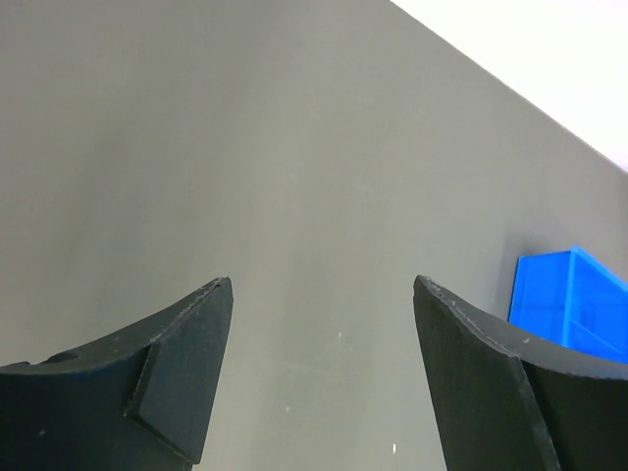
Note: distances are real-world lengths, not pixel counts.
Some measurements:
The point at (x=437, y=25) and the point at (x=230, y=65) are 352 millimeters apart.
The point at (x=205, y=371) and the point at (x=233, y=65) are 384 millimeters apart.
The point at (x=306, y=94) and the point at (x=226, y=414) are 358 millimeters apart.
